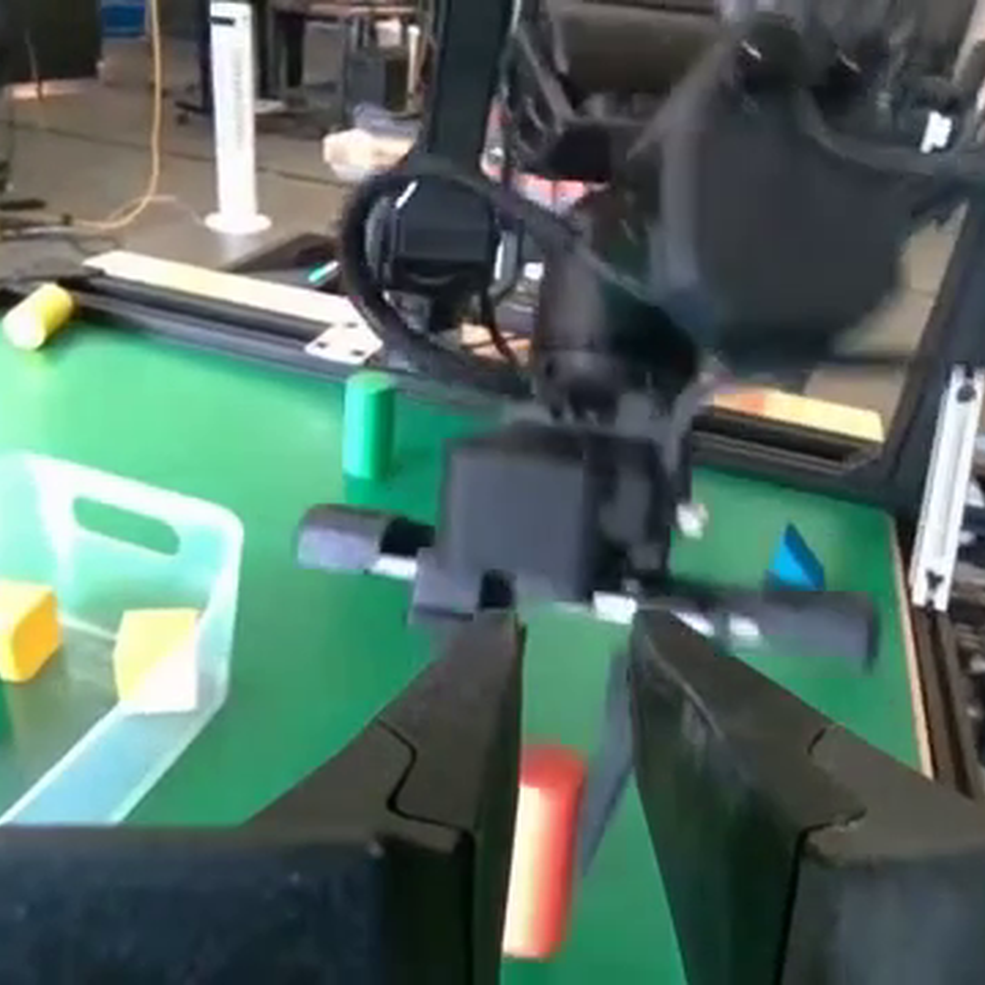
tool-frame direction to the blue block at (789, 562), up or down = Down.
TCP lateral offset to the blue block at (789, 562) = Right: 15.1 centimetres.
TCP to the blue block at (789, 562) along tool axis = 36.2 centimetres.
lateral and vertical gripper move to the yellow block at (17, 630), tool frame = Left: 21.0 centimetres and down: 11.9 centimetres.
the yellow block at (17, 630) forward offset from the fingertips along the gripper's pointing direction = 22.5 centimetres.
